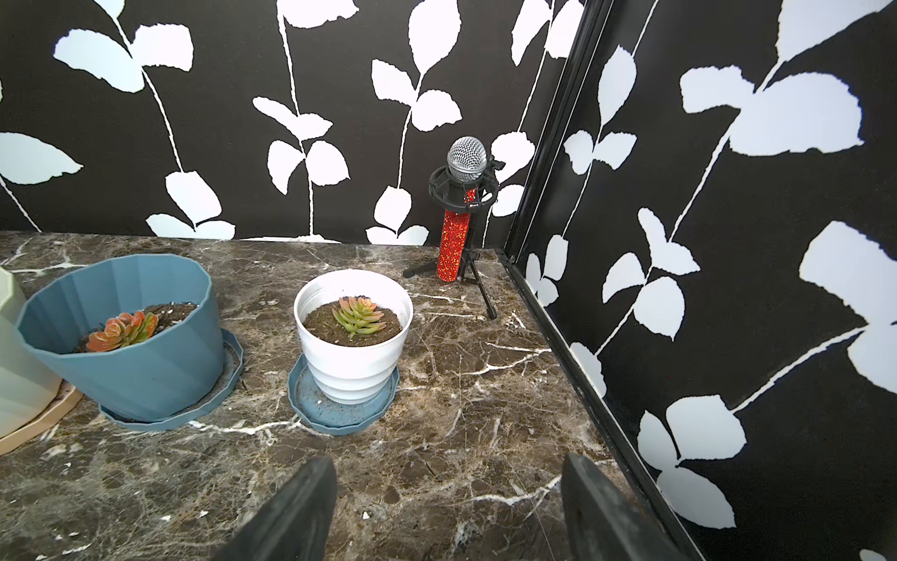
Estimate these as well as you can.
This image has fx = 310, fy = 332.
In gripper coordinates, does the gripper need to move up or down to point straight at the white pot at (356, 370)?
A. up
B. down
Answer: B
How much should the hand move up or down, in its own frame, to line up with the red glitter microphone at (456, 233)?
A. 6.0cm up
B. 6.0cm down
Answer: B
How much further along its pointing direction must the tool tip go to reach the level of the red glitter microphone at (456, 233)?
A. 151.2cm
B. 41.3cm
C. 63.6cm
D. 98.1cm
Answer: B
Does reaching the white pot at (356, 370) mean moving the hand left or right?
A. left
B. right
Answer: A
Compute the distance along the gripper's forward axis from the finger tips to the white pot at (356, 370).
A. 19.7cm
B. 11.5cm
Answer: A
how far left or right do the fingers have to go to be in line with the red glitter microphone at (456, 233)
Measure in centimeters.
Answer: 1.5cm to the right.
